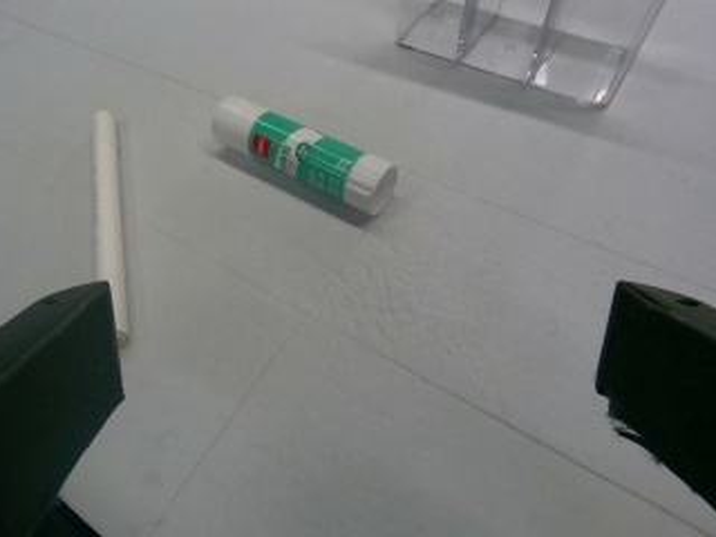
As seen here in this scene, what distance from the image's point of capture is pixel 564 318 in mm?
204

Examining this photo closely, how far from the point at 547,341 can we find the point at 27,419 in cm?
18.2

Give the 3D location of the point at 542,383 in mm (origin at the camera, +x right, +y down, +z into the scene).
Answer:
(69, 43, 190)

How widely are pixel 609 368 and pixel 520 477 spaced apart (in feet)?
0.309

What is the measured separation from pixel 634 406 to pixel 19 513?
0.096m

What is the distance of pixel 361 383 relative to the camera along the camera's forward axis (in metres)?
0.189

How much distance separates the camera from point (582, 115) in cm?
26.7

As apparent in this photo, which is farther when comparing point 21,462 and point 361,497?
point 361,497

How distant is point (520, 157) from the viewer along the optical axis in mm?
251

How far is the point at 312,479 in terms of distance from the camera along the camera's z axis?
0.171 m

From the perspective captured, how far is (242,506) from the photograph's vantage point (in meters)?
0.166

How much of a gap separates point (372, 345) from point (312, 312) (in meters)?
0.029

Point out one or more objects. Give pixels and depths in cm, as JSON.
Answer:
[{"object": "green-and-white glue stick", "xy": [305, 155], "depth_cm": 22.3}]

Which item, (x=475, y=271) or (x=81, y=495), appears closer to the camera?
(x=81, y=495)

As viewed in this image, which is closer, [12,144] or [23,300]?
[23,300]

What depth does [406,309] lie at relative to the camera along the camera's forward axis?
20.6 cm

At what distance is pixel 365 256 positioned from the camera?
0.220m

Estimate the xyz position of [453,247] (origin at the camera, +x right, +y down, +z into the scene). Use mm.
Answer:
(42, -10, 223)
